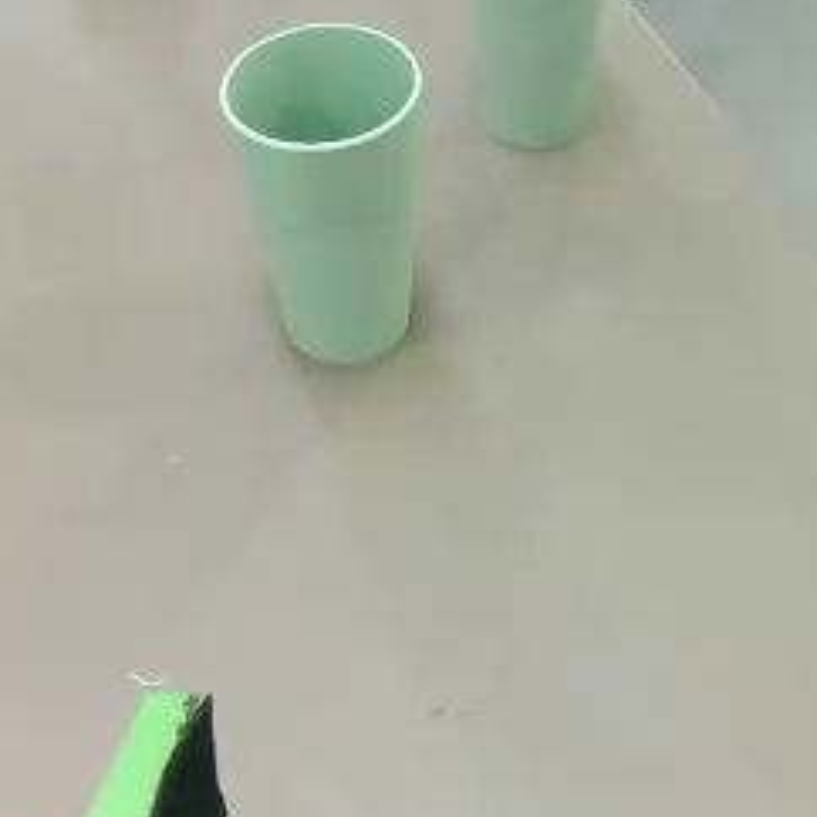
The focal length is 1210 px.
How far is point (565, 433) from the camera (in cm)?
59.7
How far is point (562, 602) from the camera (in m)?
0.538
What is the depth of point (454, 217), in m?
0.691
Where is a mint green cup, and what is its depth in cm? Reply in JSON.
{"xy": [319, 102], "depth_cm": 56.7}
